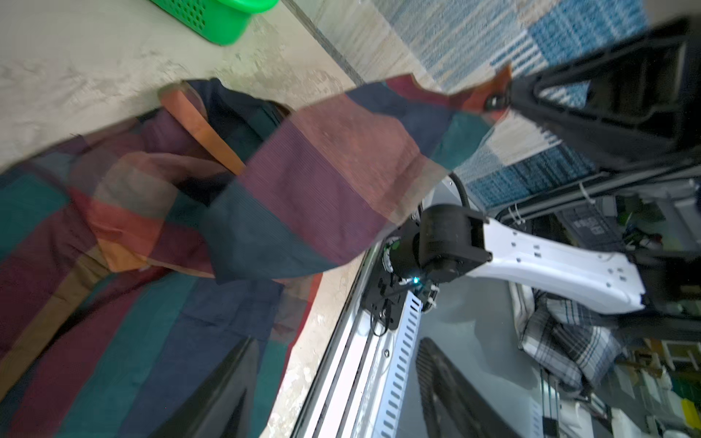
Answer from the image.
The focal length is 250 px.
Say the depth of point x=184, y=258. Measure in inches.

The camera is separated from point x=184, y=258 by 8.9 in.

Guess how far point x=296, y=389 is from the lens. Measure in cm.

Looking through the camera, point x=296, y=389 is about 27.6 cm away.

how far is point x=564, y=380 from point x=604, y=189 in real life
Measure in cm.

Between point x=604, y=189 and point x=564, y=380, the distance is 34.7 cm.

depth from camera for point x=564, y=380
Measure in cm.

Along the camera's viewing axis, point x=564, y=380 is 45.9 cm out.

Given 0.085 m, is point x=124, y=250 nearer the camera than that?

no

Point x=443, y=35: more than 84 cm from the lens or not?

no

